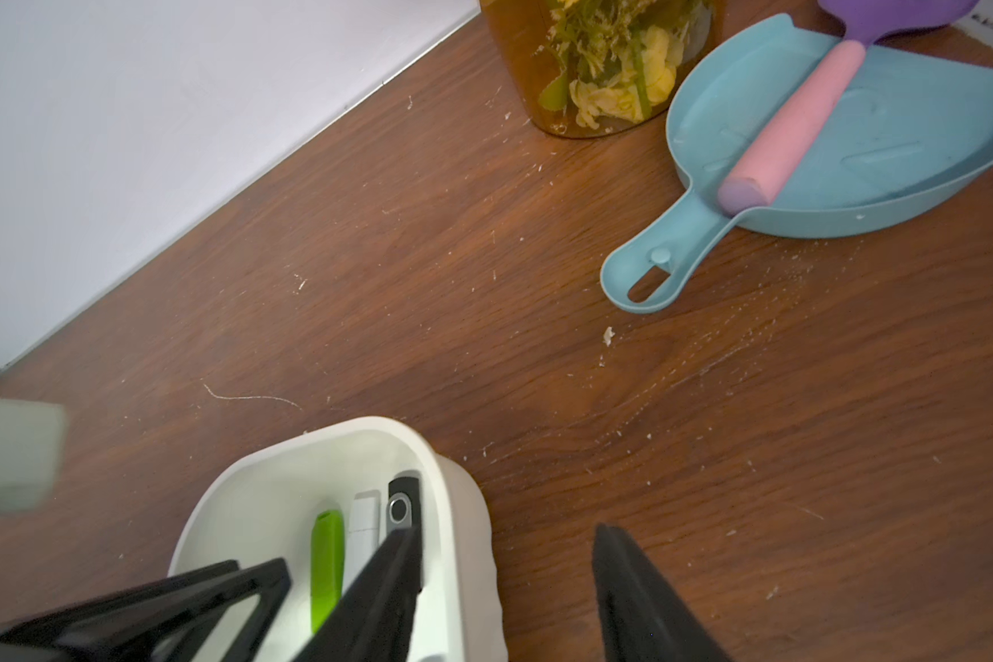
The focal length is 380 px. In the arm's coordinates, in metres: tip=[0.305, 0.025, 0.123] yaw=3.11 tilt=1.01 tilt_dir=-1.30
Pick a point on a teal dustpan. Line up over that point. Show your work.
Teal dustpan: at (923, 124)
Where the gripper would land: (591, 551)
Gap right in the image ≈ 0.185 m
Gap up in the image ≈ 0.177 m
Image right, in the arm's axes = (cos(yaw), sin(yaw)) = (cos(3.11), sin(3.11)) = (-1.000, 0.032)
Image up, in the arm's axes = (-sin(yaw), cos(yaw)) = (-0.032, -1.000)
Move = gap right · image right + gap up · image up = 0.185 · (-1.000, 0.032) + 0.177 · (-0.032, -1.000) = (-0.191, -0.171) m
Target = tip + move = (0.305, 0.025) + (-0.191, -0.171) = (0.114, -0.146) m
Distance to move = √((-0.191)² + (-0.171)²) = 0.256 m
Lined up to begin with (within 0.02 m)? 0.256 ≥ 0.02, so no
